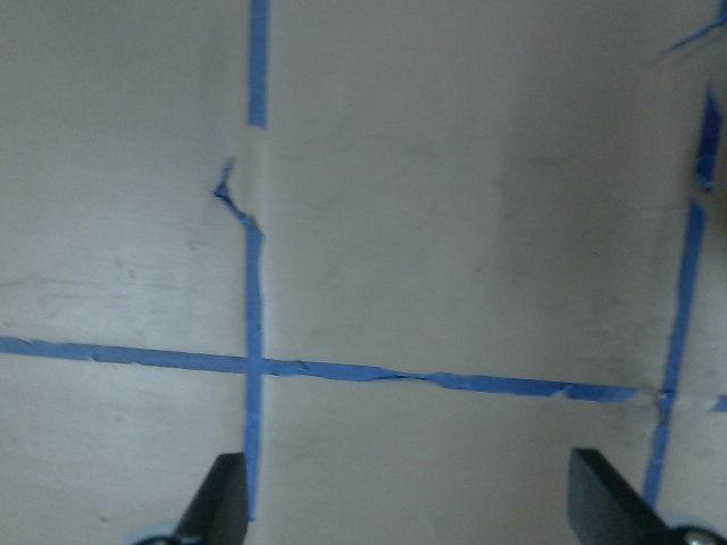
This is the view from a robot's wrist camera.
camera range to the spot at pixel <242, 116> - 27.9 cm
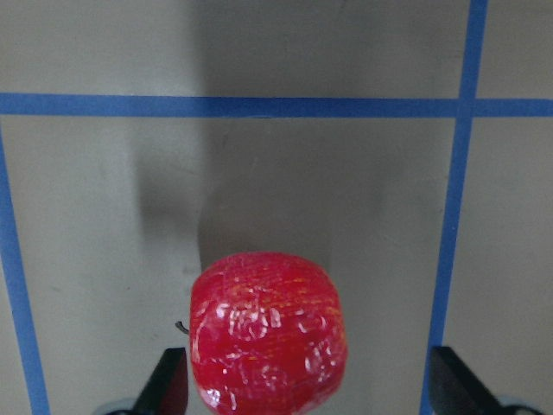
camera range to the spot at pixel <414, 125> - 21.5 cm
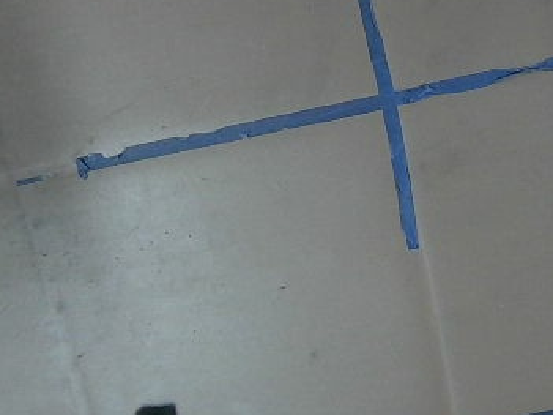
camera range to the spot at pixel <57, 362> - 52.4 cm
